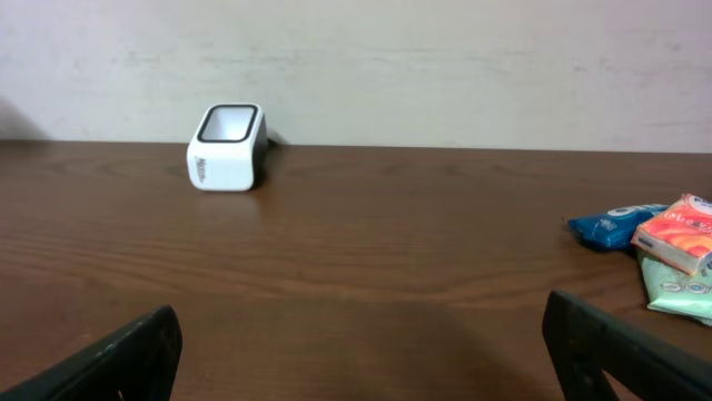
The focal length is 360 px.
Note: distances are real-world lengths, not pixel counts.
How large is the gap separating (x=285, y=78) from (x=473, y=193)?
0.331 metres

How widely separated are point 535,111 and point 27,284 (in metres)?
0.666

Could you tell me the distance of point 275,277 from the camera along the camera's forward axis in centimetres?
34.5

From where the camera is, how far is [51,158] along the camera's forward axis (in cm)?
58.8

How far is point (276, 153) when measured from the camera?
0.595m

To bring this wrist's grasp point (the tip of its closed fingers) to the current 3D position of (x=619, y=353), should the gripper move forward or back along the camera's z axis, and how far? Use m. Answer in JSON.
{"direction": "back", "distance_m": 0.027}

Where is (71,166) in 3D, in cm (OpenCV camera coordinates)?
(-44.2, -5.1, 56.2)

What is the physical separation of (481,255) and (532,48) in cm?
32.7

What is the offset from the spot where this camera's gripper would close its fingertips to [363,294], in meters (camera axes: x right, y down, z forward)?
(0.010, 0.051, 0.232)

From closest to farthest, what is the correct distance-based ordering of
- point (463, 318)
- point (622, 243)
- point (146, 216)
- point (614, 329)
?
point (614, 329) < point (463, 318) < point (622, 243) < point (146, 216)

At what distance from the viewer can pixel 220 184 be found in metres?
0.478

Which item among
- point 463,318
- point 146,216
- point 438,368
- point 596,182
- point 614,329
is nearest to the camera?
point 614,329

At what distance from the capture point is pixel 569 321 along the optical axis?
0.268ft

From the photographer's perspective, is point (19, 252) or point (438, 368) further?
point (19, 252)

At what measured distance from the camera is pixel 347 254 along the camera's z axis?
374 millimetres

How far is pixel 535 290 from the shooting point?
1.079ft

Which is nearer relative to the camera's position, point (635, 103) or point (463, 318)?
point (463, 318)

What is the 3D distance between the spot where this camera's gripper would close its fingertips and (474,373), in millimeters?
207

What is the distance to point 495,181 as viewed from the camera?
0.505 m

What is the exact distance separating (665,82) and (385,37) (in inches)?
16.12

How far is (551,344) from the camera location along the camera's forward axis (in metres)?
0.088

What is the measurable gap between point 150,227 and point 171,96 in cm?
27.8

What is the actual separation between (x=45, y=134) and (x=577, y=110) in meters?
0.918

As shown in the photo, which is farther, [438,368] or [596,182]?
[596,182]

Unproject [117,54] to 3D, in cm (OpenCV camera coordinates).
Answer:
(-37.3, -23.0, 56.7)

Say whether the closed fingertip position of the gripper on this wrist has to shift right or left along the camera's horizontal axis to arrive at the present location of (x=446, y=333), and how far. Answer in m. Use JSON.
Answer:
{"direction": "right", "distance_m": 0.076}

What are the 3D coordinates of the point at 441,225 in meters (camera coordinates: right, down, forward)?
(0.102, 0.031, 0.416)
